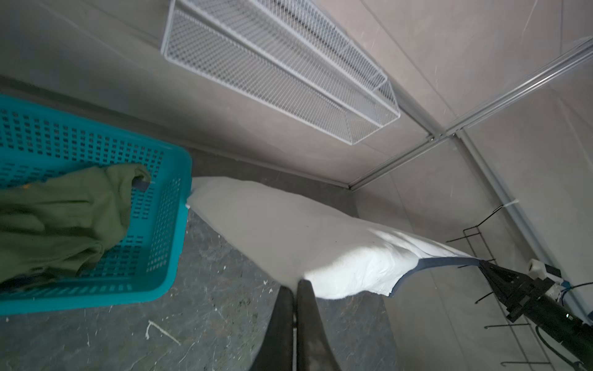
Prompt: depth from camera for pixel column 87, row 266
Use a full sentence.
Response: Pixel column 87, row 266 appears at a camera distance of 324 mm.

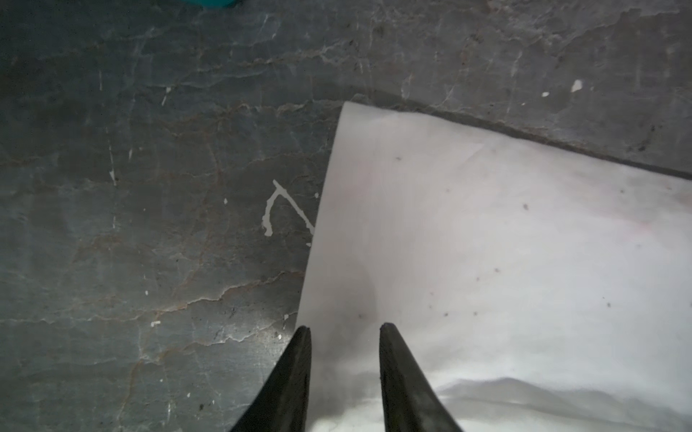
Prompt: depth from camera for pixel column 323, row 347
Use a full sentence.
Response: Pixel column 323, row 347 appears at a camera distance of 115 mm.

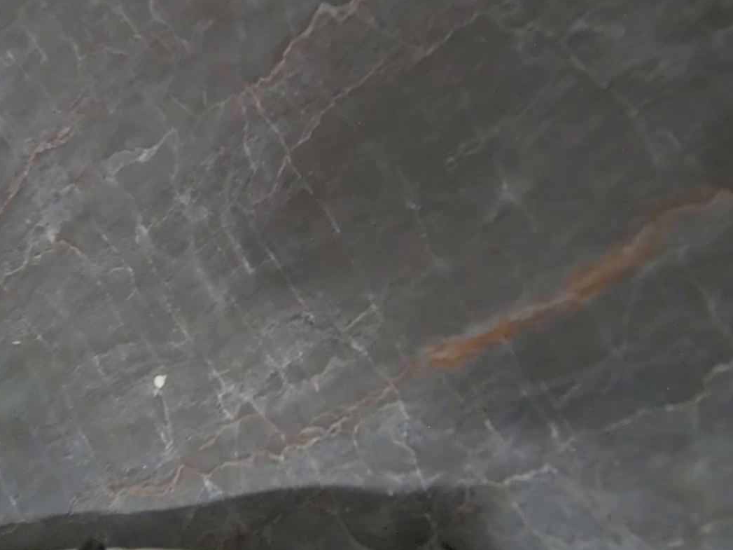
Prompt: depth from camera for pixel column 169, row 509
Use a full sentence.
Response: Pixel column 169, row 509 appears at a camera distance of 137 mm.

